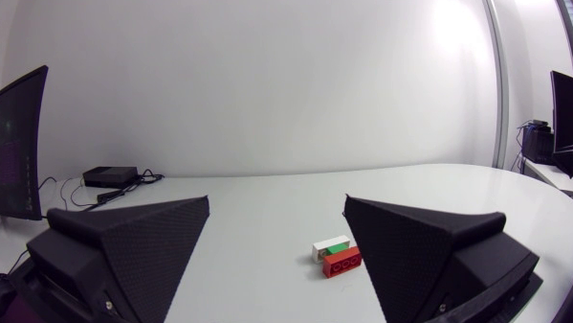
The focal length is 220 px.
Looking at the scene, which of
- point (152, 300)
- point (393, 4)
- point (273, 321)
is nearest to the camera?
point (152, 300)

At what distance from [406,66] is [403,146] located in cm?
34.1

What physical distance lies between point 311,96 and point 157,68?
59.6cm

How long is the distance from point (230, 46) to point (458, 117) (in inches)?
44.20

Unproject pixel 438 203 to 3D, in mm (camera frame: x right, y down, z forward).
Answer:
(419, 123, 485)

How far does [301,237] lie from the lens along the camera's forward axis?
1.363 ft

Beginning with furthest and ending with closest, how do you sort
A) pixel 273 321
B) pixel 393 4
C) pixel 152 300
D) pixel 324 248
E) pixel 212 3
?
1. pixel 393 4
2. pixel 212 3
3. pixel 324 248
4. pixel 273 321
5. pixel 152 300

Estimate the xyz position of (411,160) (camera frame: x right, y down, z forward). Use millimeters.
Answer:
(568, 5, 869)

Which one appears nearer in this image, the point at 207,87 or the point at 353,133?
the point at 207,87

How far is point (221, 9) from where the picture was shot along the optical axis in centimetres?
62.7

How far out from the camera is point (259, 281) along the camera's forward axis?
296 millimetres

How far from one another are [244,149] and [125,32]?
2.360 ft

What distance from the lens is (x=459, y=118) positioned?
2.777ft

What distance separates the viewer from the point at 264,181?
744 mm

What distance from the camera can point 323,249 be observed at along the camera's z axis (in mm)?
334

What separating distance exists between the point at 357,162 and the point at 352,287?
24.65 inches

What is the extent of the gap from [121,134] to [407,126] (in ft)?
3.966

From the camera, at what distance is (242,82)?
0.719 metres

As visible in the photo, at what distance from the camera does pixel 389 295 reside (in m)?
0.066

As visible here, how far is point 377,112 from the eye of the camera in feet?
2.615

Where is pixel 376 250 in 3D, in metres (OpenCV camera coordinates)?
(0.038, 0.037, 0.080)

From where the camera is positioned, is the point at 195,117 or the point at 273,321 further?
the point at 195,117

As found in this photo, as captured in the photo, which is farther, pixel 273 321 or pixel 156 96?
pixel 156 96
